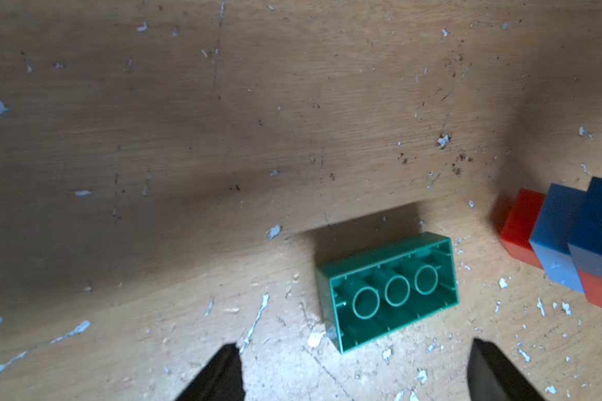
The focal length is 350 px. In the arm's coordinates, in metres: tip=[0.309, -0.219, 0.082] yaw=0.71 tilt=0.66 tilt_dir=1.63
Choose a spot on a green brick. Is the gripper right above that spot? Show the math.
Green brick: pixel (388, 286)
Going straight down, the gripper lands at: (282, 285)
Offset right in the picture ≈ 0.045 m
Offset up in the picture ≈ -0.002 m
Picture right, in the arm's axes = (cos(yaw), sin(yaw)) = (cos(0.71), sin(0.71)) = (0.758, 0.652)
Picture up, in the arm's axes = (-sin(yaw), cos(yaw)) = (-0.652, 0.758)
Move = offset right × picture right + offset up × picture up = 0.045 × (0.758, 0.652) + (-0.002) × (-0.652, 0.758) = (0.035, 0.028) m
Goal = tip + move = (0.309, -0.219) + (0.035, 0.028) = (0.344, -0.191) m
Distance to move = √(0.035² + 0.028²) = 0.045 m
Lined up (within 0.02 m)? 0.045 ≥ 0.02, so no
